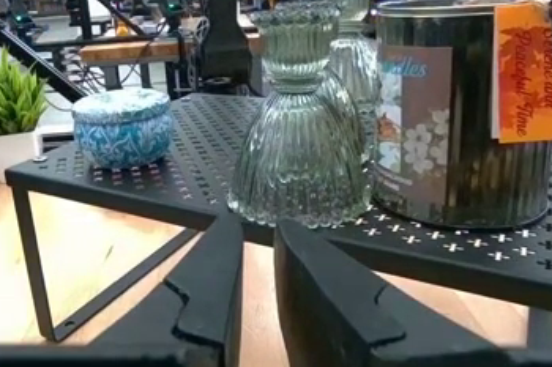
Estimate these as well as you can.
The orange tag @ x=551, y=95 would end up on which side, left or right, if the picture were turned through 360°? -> right
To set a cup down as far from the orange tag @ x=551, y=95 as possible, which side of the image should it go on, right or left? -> left
